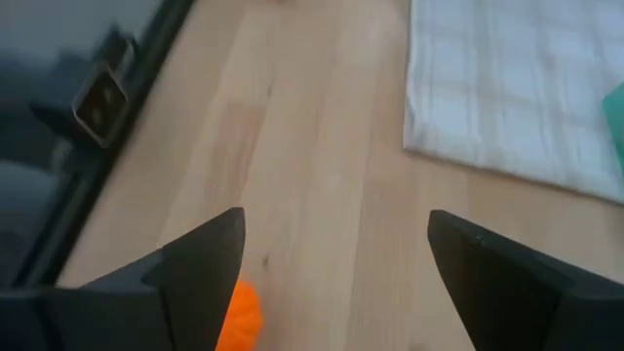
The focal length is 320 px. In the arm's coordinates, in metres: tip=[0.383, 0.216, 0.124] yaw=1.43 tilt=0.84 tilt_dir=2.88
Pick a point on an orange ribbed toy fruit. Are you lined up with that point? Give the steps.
Orange ribbed toy fruit: at (244, 317)
Where the gripper would land if lowered vertically: (300, 282)
Gap right in the image ≈ -0.036 m
Gap up in the image ≈ -0.024 m
Image right, in the arm's axes = (cos(yaw), sin(yaw)) = (cos(1.43), sin(1.43)) = (0.140, 0.990)
Image up, in the arm's axes = (-sin(yaw), cos(yaw)) = (-0.990, 0.140)
Move = gap right × image right + gap up × image up = -0.036 × (0.140, 0.990) + (-0.024) × (-0.990, 0.140) = (0.019, -0.039) m
New position = tip + move = (0.383, 0.216) + (0.019, -0.039) = (0.402, 0.177) m
Distance to move = √(0.019² + (-0.039)²) = 0.043 m
Lined up (within 0.02 m)? 0.043 ≥ 0.02, so no
